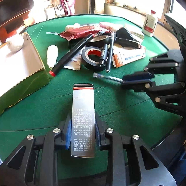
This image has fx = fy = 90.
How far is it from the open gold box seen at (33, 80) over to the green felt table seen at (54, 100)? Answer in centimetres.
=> Somewhere around 5.2 cm.
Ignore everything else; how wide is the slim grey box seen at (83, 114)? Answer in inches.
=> Around 1.0 in, I'd say.
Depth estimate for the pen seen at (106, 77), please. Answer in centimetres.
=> I'd estimate 16.0 cm.
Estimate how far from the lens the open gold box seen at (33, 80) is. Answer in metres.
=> 0.131 m, roughly.
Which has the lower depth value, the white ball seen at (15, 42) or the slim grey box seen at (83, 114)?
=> Should be the slim grey box.
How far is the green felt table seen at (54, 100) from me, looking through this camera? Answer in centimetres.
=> Around 15.1 cm.
